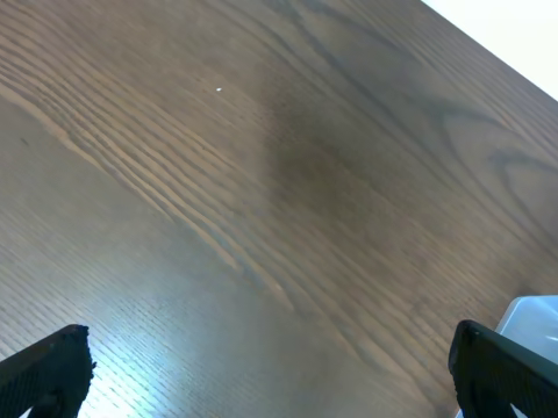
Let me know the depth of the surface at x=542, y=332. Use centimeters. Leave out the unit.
38.4
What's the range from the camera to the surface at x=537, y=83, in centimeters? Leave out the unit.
44.1
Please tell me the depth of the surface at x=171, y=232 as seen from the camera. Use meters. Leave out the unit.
0.342
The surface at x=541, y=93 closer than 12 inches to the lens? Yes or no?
no
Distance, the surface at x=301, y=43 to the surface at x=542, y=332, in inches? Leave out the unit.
15.0
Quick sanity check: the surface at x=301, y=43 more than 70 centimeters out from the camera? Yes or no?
no
